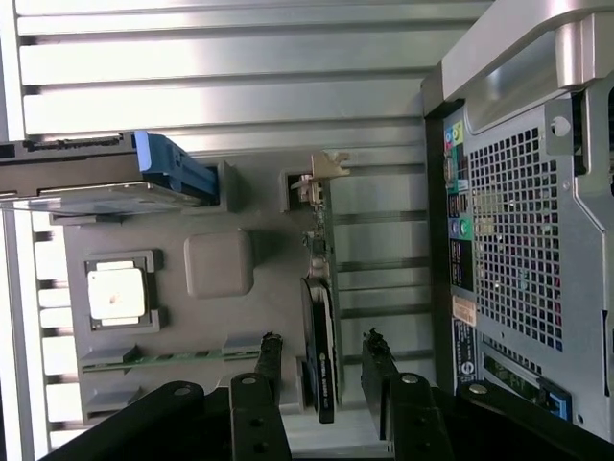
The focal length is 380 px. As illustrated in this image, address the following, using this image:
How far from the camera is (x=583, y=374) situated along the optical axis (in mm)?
164

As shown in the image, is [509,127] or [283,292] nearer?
[509,127]

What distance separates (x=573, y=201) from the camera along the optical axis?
0.539ft

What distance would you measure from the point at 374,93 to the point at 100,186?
0.23 metres

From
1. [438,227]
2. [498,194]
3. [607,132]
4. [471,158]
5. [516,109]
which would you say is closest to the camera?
[607,132]

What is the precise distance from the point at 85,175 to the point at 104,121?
0.19 m

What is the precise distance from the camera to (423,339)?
1.049 ft

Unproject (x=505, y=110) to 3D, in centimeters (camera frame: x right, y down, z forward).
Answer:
(11.3, -7.1, 21.4)

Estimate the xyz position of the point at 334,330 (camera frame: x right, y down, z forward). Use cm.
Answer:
(1.8, 6.0, 23.6)

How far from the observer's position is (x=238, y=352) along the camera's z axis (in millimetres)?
288

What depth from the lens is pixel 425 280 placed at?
0.32m

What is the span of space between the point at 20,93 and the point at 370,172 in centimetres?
29.6

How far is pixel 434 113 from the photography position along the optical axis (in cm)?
28.6

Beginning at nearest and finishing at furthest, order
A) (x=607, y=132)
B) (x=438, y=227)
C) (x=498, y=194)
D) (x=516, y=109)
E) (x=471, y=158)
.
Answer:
(x=607, y=132) → (x=516, y=109) → (x=498, y=194) → (x=471, y=158) → (x=438, y=227)

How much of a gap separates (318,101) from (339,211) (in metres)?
0.09

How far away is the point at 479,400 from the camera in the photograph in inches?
3.68

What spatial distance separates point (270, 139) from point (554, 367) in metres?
0.24

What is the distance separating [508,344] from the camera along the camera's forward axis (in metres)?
0.22

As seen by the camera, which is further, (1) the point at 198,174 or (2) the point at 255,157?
(2) the point at 255,157

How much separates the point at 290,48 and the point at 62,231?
0.24m

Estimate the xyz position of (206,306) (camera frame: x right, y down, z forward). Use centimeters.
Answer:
(-8.1, 5.9, 30.7)

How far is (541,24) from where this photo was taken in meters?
0.16
